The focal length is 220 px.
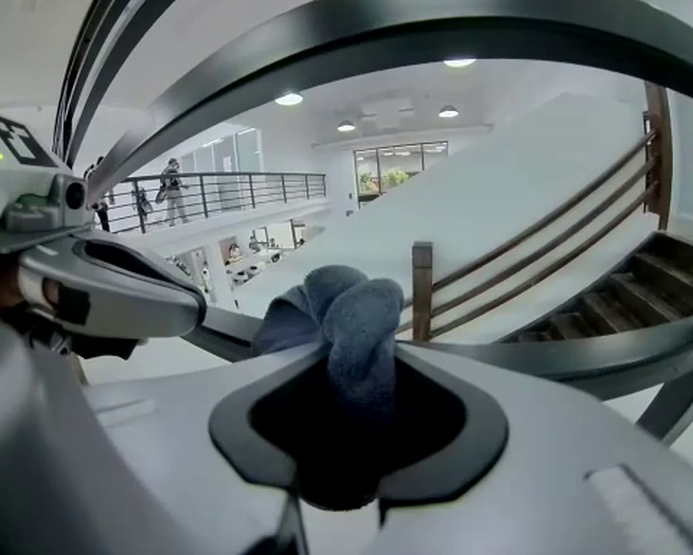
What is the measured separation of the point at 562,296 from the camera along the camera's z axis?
1.127 m

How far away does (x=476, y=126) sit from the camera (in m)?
4.839

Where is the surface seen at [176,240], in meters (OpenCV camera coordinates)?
(-2.685, -0.487, 2.949)

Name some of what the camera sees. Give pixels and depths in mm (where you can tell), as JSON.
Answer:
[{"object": "handrail", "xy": [422, 293], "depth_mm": 1499}, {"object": "cloth", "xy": [353, 323]}]

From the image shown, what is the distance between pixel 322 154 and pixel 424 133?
3.665 metres

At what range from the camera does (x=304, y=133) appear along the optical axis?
19.114 ft

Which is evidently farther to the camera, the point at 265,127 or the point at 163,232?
the point at 265,127

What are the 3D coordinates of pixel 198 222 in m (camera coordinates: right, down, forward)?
(-2.507, -0.827, 3.214)

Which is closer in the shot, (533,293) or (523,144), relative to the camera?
(523,144)

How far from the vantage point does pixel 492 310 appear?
4.566 feet

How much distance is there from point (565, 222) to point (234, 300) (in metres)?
5.137

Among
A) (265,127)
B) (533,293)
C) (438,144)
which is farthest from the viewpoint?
(438,144)

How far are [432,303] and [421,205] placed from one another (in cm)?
72.4

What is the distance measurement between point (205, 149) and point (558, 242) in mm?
7866

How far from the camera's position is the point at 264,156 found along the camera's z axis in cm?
480.1

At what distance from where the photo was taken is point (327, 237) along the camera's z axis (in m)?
1.752

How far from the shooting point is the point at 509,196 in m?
1.099

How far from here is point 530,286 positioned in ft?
3.975
